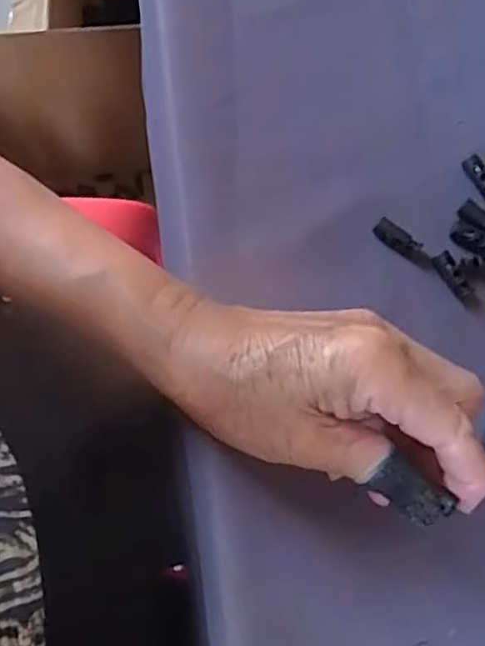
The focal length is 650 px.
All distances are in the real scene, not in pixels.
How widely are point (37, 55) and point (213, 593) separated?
52.0 cm

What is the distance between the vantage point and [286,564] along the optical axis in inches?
11.75

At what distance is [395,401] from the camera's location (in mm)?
238

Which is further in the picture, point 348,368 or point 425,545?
point 425,545

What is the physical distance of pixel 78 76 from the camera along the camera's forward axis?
0.63 m

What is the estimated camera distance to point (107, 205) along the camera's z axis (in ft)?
1.14

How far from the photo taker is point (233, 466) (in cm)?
30.1

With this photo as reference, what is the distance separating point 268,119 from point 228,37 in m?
0.05

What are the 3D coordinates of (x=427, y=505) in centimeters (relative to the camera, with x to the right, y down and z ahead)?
(6.9, 6.9, 25.7)

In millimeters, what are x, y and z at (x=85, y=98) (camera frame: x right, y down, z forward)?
(-163, -232, 653)

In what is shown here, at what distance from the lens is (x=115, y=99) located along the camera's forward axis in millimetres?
657

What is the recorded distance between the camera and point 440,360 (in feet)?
0.87

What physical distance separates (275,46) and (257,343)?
182 millimetres

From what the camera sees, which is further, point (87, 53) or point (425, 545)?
point (87, 53)

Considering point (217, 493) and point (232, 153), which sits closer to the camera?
point (217, 493)

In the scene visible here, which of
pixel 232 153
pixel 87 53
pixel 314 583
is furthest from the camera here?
pixel 87 53

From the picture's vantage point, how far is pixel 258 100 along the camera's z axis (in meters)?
0.33

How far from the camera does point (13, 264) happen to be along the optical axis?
0.27 metres

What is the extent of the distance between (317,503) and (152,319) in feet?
0.39

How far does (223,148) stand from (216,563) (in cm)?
20.3

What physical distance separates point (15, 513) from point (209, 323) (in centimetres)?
11.3

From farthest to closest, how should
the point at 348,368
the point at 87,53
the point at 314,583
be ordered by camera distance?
the point at 87,53
the point at 314,583
the point at 348,368

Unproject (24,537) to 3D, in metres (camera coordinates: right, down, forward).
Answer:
(-0.089, 0.087, 0.259)
